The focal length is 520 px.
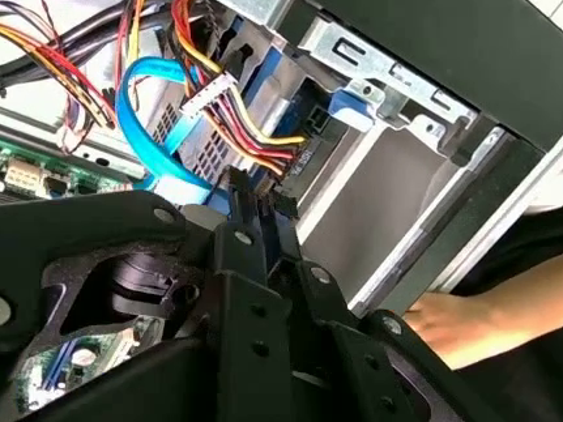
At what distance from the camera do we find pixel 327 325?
105mm

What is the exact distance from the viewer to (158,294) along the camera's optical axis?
0.357ft

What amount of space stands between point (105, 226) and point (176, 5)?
0.11 metres

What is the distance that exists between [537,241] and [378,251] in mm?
686

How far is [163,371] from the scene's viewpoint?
0.08m

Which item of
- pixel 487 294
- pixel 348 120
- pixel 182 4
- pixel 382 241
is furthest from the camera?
pixel 487 294

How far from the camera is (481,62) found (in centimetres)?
19.2

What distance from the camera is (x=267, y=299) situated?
9.6cm

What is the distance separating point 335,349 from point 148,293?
41mm

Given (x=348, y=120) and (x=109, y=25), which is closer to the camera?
(x=348, y=120)

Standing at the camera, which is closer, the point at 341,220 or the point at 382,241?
the point at 382,241

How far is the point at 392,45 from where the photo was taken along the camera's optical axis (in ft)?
0.58

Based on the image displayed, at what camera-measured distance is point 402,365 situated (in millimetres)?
113

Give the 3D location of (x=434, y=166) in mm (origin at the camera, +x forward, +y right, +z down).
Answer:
(247, 69, -20)

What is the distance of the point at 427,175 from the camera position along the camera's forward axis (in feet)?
0.82

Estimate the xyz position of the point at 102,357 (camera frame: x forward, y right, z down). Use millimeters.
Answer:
(419, -152, 124)

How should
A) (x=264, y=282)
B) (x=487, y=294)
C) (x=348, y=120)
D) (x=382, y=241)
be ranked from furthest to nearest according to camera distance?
(x=487, y=294), (x=382, y=241), (x=348, y=120), (x=264, y=282)

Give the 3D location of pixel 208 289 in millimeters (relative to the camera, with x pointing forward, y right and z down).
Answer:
(103, -15, 16)

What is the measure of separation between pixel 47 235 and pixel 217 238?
0.144 ft

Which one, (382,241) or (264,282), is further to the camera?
(382,241)

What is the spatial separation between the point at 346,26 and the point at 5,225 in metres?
0.13

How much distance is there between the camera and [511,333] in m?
0.52

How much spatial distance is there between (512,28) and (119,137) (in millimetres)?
235
